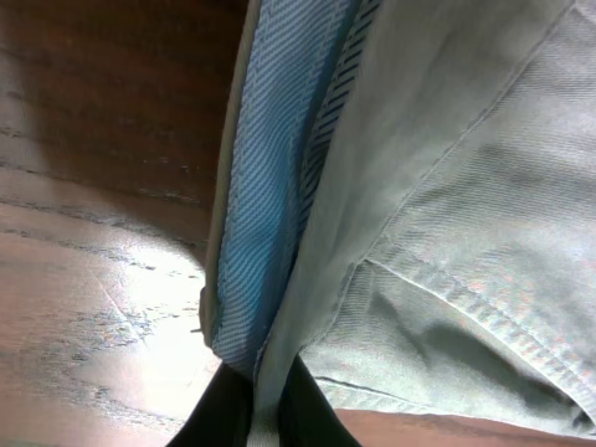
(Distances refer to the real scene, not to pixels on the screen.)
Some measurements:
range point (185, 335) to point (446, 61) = 9.1 cm
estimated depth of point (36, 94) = 6.7 cm
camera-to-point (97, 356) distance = 10.4 cm
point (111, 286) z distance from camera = 9.3 cm
